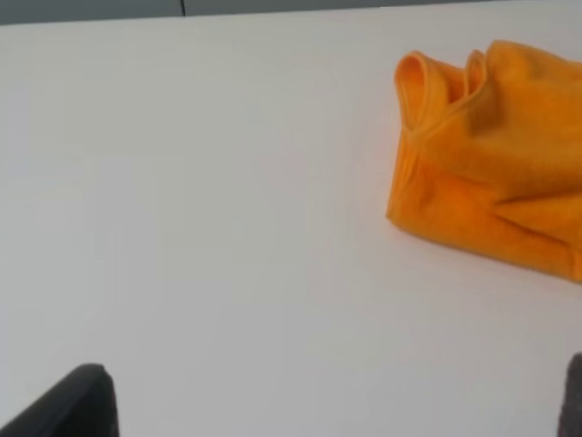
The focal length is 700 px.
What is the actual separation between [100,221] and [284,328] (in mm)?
164

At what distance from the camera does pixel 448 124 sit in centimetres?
46.3

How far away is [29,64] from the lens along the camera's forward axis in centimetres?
63.4

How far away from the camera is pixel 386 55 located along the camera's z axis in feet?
2.11

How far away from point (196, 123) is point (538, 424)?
34.7 cm

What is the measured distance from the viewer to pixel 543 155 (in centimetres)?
47.9

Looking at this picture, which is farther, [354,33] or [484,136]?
[354,33]

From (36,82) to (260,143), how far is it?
207 millimetres

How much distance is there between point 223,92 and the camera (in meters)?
0.61

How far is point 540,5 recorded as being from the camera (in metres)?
0.69

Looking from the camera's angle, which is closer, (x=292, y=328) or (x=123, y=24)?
(x=292, y=328)

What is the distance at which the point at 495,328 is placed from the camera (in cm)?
47.7

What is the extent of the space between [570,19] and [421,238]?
1.015 ft

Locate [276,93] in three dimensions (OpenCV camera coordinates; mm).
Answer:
(-13, -109, 614)

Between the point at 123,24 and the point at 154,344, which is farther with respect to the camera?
the point at 123,24

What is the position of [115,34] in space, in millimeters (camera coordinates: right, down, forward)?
(-163, -171, 660)

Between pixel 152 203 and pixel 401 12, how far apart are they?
1.040ft

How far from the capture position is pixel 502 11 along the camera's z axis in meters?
0.68

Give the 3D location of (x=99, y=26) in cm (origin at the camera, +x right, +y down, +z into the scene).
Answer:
(-18.0, -18.1, 66.7)

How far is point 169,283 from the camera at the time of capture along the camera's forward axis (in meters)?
0.50

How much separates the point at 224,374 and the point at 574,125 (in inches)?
12.13
